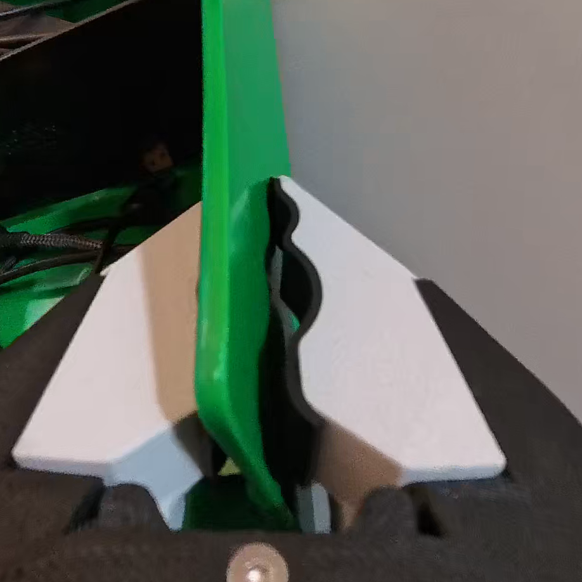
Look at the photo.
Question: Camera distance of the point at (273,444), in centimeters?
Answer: Roughly 10.2 centimeters.

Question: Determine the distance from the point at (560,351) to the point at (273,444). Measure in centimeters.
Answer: Close to 10.8 centimeters.

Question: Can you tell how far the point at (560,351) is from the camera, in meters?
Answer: About 0.167 meters from the camera.

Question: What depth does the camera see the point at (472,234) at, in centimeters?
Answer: That's 18.8 centimeters.

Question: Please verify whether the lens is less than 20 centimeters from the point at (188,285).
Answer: Yes.

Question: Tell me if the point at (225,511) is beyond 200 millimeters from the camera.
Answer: No.

